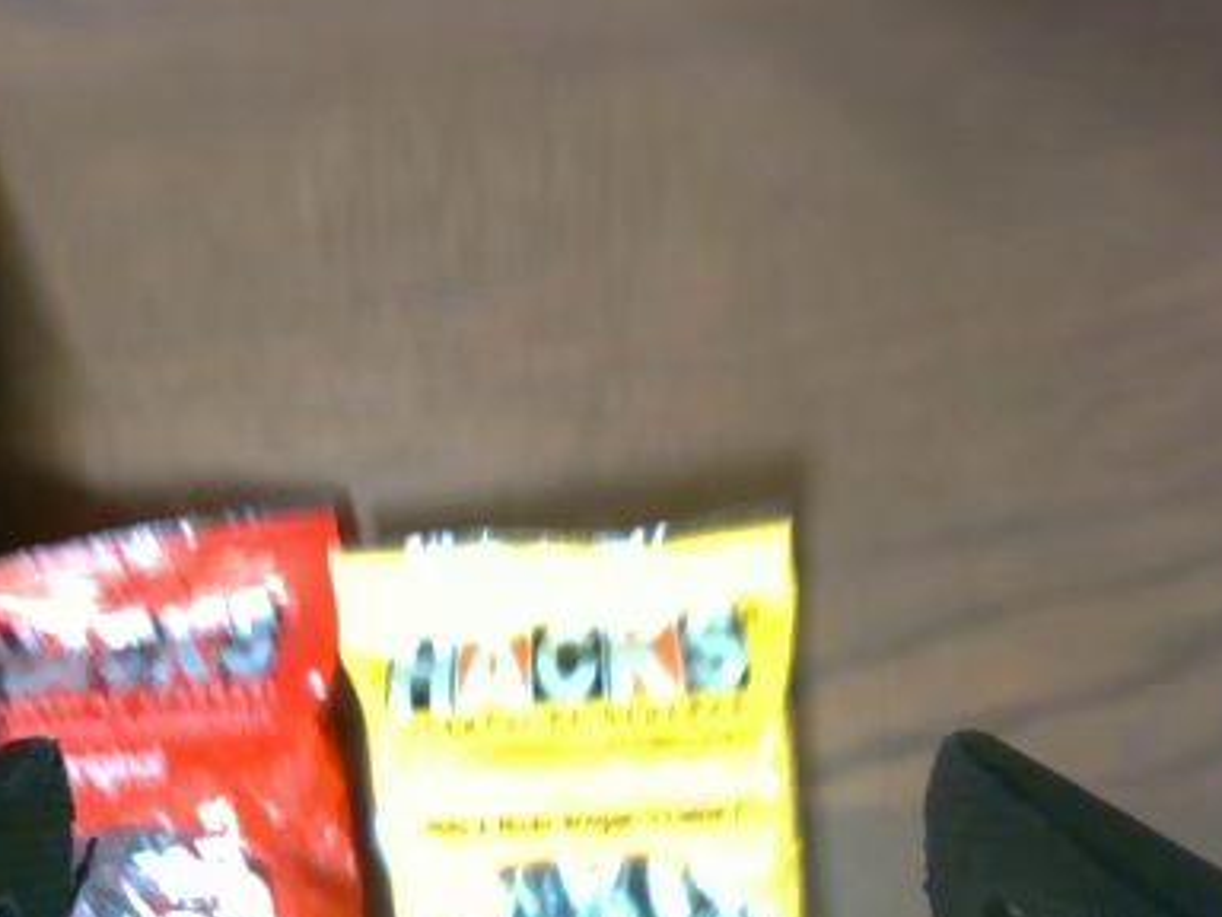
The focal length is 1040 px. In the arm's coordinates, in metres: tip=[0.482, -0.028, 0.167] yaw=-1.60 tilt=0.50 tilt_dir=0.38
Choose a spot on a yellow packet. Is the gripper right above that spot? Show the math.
Yellow packet: at (568, 667)
Spot straight below the gripper: (627, 602)
Error right in the picture: about -0.015 m
Error up in the picture: about -0.015 m
Picture right, in the arm's axes = (cos(yaw), sin(yaw)) = (cos(-1.60), sin(-1.60)) = (-0.029, -1.000)
Picture up, in the arm's axes = (-sin(yaw), cos(yaw)) = (1.000, -0.029)
Move = error right * picture right + error up * picture up = -0.015 * (-0.029, -1.000) + (-0.015) * (1.000, -0.029) = (-0.015, 0.015) m
Goal = tip + move = (0.482, -0.028) + (-0.015, 0.015) = (0.467, -0.013) m
Distance to move = sqrt((-0.015)^2 + 0.015^2) = 0.021 m
Lined up (within 0.02 m)? 0.021 >= 0.02, so no
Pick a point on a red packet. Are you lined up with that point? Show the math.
Red packet: at (144, 635)
Spot straight below the gripper: (627, 602)
Error right in the picture: about -0.129 m
Error up in the picture: about -0.013 m
Picture right, in the arm's axes = (cos(yaw), sin(yaw)) = (cos(-1.60), sin(-1.60)) = (-0.029, -1.000)
Picture up, in the arm's axes = (-sin(yaw), cos(yaw)) = (1.000, -0.029)
Move = error right * picture right + error up * picture up = -0.129 * (-0.029, -1.000) + (-0.013) * (1.000, -0.029) = (-0.009, 0.129) m
Goal = tip + move = (0.482, -0.028) + (-0.009, 0.129) = (0.473, 0.101) m
Distance to move = sqrt((-0.009)^2 + 0.129^2) = 0.129 m
Lined up (within 0.02 m)? 0.129 >= 0.02, so no
